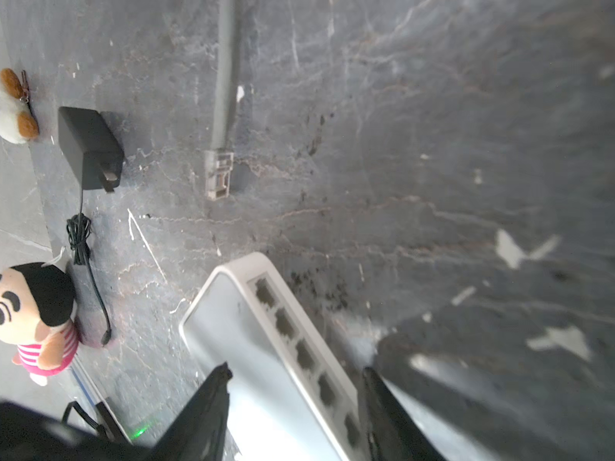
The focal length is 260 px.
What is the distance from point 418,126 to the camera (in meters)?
0.077

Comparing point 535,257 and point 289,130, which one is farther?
point 289,130

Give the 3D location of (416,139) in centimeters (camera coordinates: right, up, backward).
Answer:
(3.2, 2.5, -7.8)

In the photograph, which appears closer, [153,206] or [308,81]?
[308,81]

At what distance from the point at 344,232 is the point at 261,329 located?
0.049 m

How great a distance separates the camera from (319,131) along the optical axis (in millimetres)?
95

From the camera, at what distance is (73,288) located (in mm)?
374

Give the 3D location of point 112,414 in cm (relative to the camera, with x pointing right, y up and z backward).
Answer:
(-30.5, -26.9, -38.6)

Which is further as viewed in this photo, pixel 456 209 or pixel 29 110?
pixel 29 110

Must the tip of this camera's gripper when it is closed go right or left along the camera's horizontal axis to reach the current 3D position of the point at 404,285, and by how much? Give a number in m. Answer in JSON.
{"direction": "right", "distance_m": 0.038}

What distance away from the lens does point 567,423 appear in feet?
0.235

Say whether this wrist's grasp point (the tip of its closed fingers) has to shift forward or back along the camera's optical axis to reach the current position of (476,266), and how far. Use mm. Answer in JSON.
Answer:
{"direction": "back", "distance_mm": 18}

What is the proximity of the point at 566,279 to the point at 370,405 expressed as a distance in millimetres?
60

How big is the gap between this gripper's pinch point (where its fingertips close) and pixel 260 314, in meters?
0.025

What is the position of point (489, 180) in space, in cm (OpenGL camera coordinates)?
(4.8, 1.2, -7.1)

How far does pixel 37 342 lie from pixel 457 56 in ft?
1.808

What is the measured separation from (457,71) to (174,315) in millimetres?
212

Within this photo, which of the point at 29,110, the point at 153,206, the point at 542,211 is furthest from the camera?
the point at 29,110

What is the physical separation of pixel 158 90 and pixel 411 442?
18.7cm

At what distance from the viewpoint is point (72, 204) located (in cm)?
29.5

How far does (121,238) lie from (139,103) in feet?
0.395

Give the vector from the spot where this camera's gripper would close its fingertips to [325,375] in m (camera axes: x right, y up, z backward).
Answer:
(0.013, -0.004, -0.010)

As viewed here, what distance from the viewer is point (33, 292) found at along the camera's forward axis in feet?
1.078

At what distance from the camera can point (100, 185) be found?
191 millimetres

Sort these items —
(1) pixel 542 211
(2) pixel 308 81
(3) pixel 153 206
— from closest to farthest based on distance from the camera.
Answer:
(1) pixel 542 211
(2) pixel 308 81
(3) pixel 153 206

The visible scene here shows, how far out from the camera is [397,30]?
7.5 cm

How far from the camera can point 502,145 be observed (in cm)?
6.8
